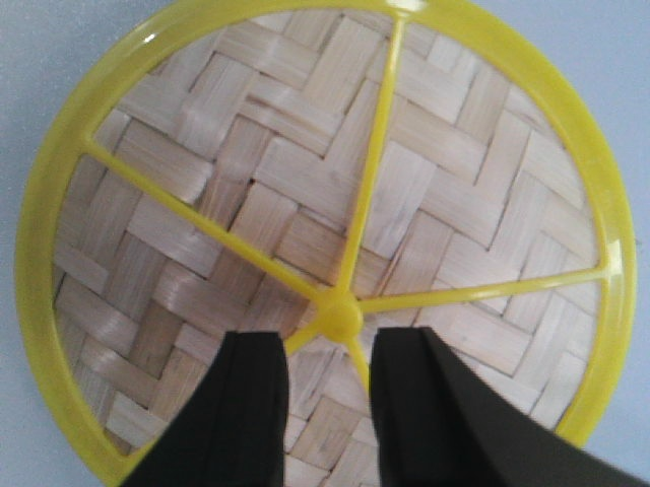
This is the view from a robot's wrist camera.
[request] Compute the depth of the spot at pixel column 26, row 164 in camera coordinates. Use cm.
[reply] 18.7 cm.
[request] What distance separates the spot at pixel column 92, row 120 from the camera, in cm?
[reply] 16.6 cm.
[request] Tell me how far into the scene the lid @ column 304, row 183 sits, measured from the camera. Use cm.
[reply] 15.8 cm.
